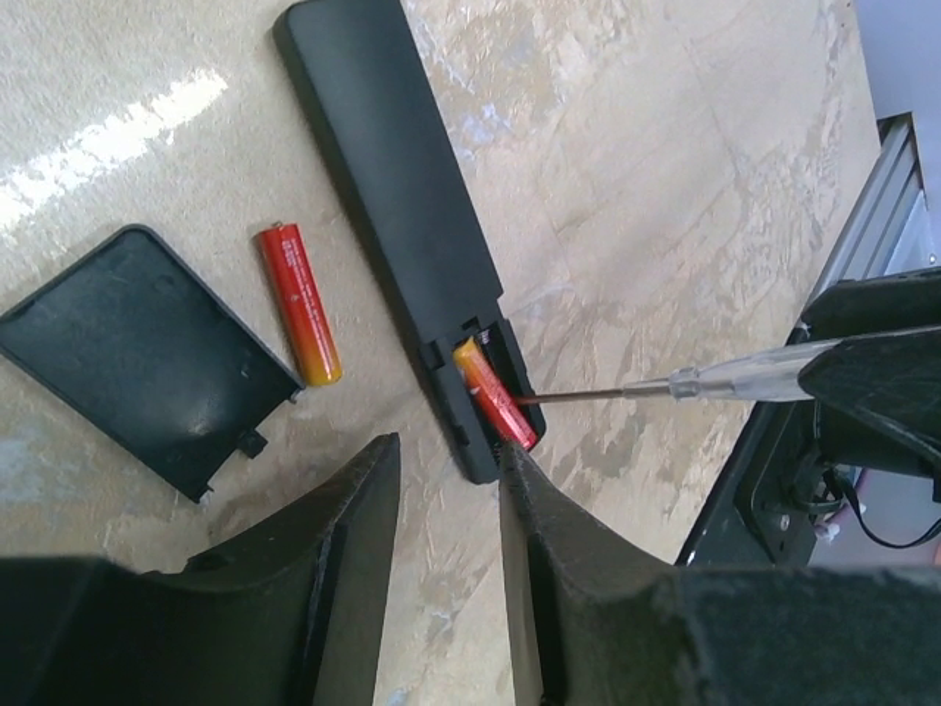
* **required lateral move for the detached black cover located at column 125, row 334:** left
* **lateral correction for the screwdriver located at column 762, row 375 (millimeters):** 77 right
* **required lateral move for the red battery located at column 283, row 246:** left
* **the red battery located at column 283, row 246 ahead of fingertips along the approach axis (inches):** 1.5
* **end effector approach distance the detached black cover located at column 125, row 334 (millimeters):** 8
